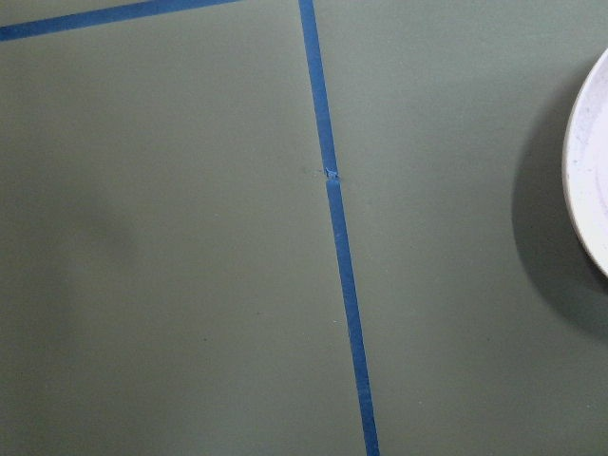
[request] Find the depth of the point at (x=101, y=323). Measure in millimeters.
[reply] Approximately 325 mm.
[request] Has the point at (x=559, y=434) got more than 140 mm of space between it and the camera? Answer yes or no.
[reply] yes
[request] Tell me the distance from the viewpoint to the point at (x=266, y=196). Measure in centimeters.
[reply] Maybe 31.8 cm.
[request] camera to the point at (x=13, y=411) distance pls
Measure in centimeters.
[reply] The camera is 32.9 cm from the point at (x=13, y=411).
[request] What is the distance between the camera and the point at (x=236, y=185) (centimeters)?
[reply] 31.7 cm.
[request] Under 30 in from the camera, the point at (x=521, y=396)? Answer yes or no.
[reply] yes
